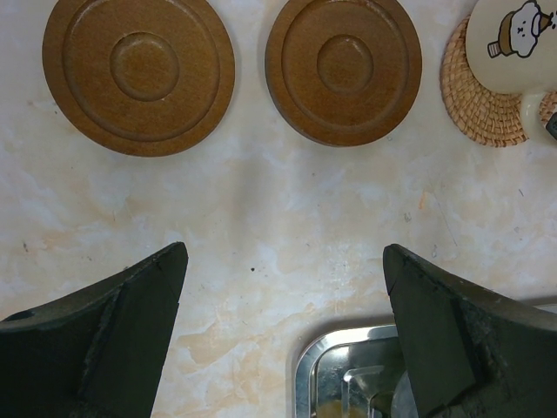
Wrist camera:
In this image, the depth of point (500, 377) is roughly 6.8 centimeters.
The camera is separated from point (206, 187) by 22.9 centimeters.
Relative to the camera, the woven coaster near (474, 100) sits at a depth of 25.5 centimeters.
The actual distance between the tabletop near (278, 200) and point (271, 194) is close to 0.7 centimeters.
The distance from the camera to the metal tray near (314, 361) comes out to 25.0 centimeters.
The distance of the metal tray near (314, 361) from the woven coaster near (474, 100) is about 23.0 centimeters.
